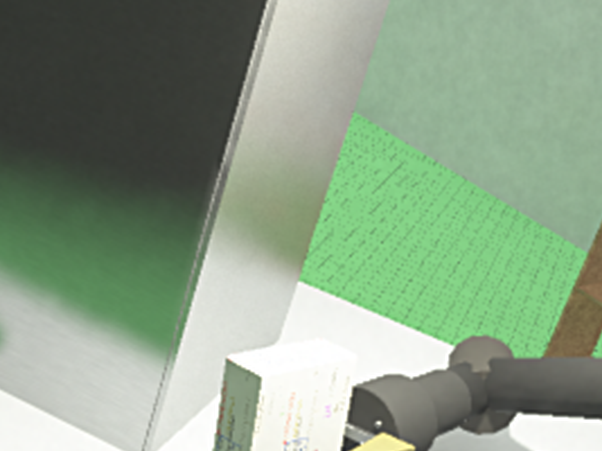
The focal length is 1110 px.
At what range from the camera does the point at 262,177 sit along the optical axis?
3.076ft

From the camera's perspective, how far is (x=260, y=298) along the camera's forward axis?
3.558ft

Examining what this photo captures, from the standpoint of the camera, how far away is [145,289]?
0.910 meters

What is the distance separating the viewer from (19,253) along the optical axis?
3.107 feet

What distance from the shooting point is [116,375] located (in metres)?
0.944

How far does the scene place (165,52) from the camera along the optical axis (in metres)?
0.847

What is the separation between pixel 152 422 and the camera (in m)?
0.948
